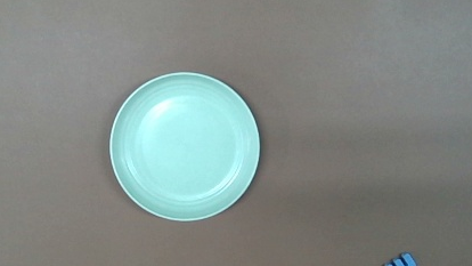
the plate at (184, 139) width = 199mm.
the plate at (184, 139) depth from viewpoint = 609mm.
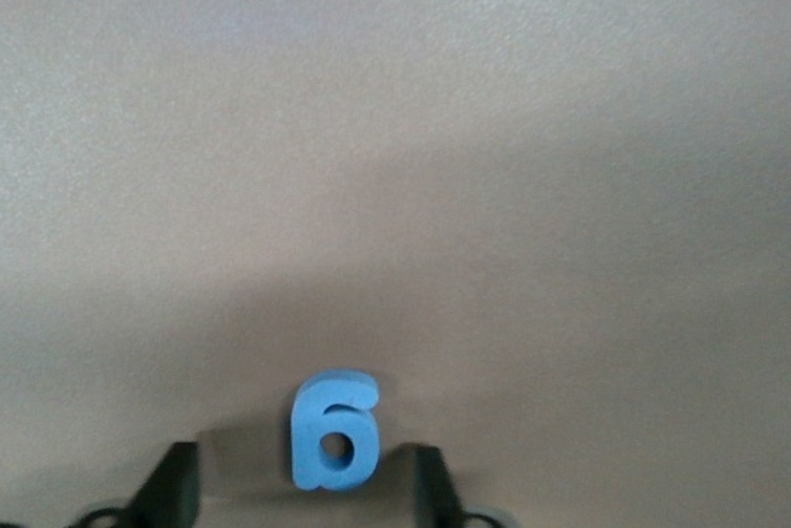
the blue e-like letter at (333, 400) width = 22mm.
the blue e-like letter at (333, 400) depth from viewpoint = 143mm.
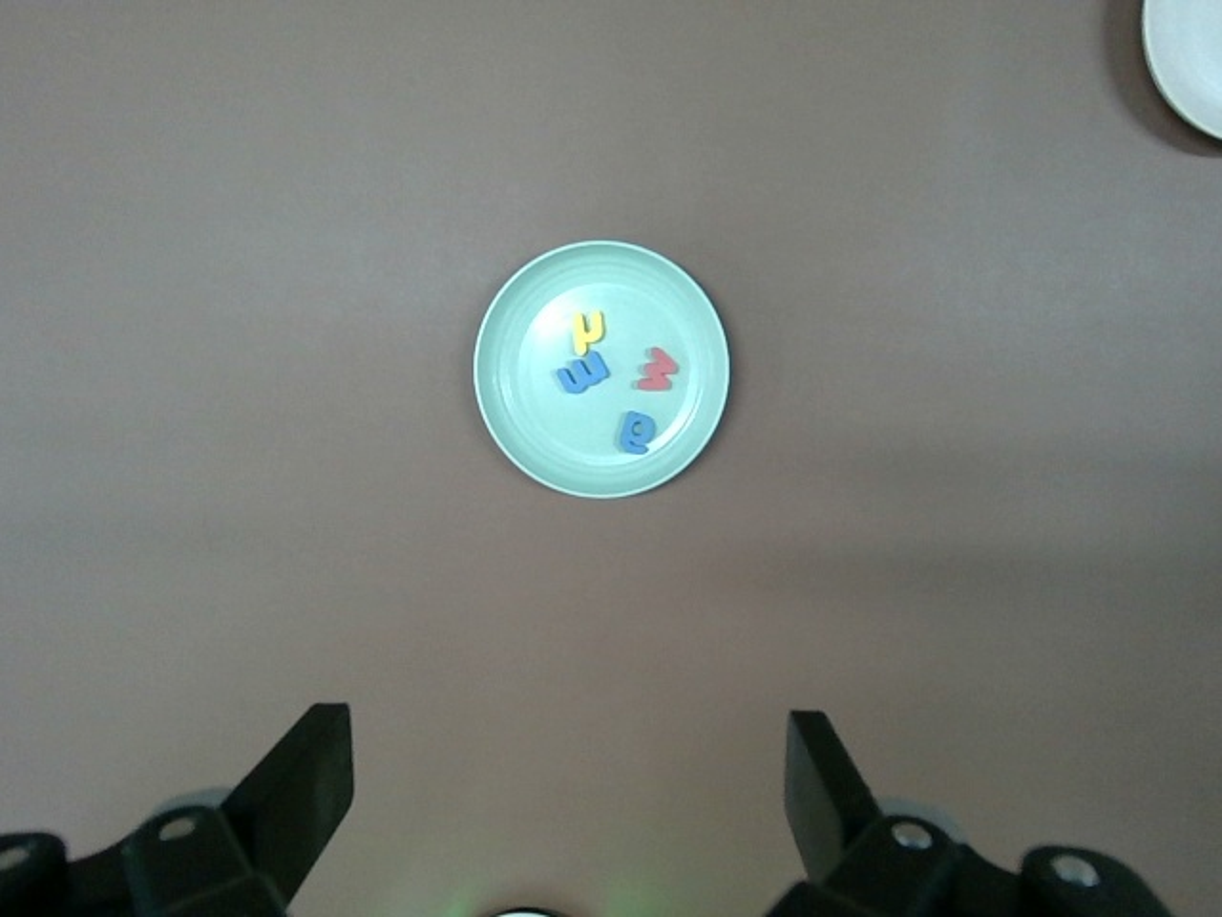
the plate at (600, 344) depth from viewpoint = 594mm.
